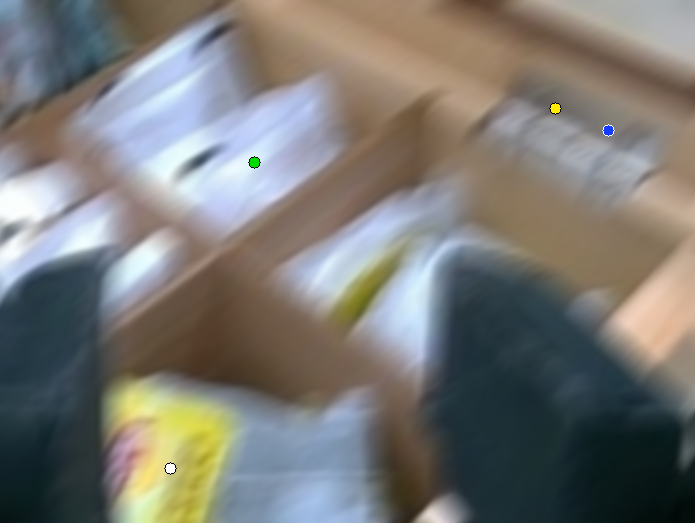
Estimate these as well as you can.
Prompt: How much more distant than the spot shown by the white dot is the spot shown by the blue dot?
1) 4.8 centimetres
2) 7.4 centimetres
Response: 1)

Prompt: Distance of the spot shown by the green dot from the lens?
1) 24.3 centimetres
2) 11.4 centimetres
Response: 1)

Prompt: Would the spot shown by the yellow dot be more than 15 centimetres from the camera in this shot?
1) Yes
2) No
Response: 1)

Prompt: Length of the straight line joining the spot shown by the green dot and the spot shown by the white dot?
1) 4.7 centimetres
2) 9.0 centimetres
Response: 2)

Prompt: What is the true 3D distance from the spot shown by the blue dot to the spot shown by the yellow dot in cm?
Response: 1.3 centimetres.

